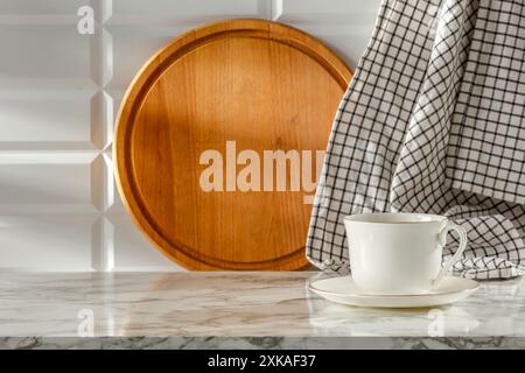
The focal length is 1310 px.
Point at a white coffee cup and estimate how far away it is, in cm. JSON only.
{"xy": [399, 252], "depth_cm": 117.6}
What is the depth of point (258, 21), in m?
1.483
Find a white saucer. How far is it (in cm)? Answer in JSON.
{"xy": [393, 301], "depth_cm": 115.5}
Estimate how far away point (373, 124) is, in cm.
142.5
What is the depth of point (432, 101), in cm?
138.2
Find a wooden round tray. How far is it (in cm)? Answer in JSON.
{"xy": [226, 122], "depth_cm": 148.8}
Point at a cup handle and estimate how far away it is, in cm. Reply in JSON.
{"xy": [457, 252], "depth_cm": 120.9}
